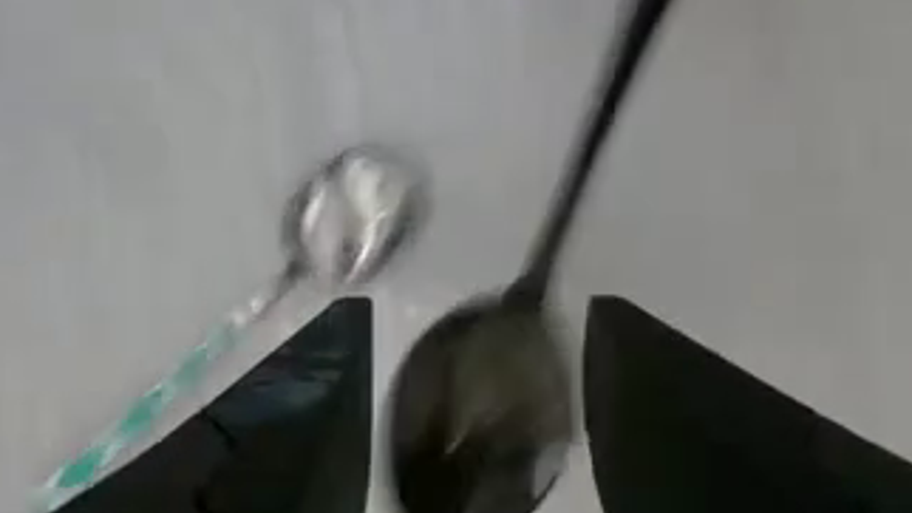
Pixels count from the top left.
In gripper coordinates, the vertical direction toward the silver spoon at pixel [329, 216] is down.
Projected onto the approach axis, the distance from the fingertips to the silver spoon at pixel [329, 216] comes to 19 centimeters.
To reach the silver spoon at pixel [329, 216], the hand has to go left.
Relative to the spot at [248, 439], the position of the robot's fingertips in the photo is higher.
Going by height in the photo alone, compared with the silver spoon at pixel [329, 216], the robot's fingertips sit lower.
